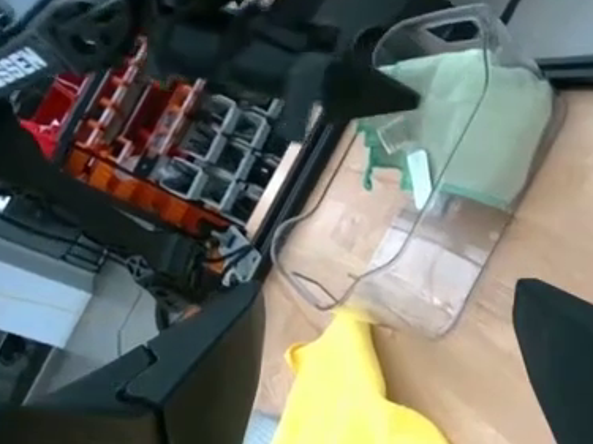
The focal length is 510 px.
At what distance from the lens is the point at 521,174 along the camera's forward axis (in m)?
0.389

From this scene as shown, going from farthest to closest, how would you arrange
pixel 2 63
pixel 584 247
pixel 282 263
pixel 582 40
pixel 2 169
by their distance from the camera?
pixel 582 40 → pixel 282 263 → pixel 2 169 → pixel 2 63 → pixel 584 247

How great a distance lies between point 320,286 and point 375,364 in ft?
0.656

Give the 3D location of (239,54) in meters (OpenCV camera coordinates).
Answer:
(-0.040, -0.122, 0.373)

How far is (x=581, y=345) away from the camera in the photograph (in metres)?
0.078

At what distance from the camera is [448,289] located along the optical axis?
1.378ft

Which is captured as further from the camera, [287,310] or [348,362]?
[287,310]

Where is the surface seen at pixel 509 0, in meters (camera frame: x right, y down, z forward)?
(0.874, -0.905, 1.997)

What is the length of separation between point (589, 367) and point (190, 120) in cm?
231.5

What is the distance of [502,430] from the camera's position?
0.323 meters

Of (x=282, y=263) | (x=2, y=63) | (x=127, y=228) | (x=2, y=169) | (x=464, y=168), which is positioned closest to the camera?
(x=464, y=168)

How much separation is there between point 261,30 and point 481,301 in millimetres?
261

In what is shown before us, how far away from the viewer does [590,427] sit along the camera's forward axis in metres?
0.076

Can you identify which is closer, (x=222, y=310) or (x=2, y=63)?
(x=222, y=310)

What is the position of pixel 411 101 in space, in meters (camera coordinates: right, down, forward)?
(0.092, -0.095, 0.397)

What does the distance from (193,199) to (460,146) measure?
6.817 feet

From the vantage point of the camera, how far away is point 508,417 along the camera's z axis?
1.062 ft

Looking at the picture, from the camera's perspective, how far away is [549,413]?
0.089 meters

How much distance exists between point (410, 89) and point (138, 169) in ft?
6.899

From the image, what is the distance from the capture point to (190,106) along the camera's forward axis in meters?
2.240

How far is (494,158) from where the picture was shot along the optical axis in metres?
0.376

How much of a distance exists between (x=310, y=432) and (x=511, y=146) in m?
0.294

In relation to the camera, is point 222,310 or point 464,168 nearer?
point 222,310
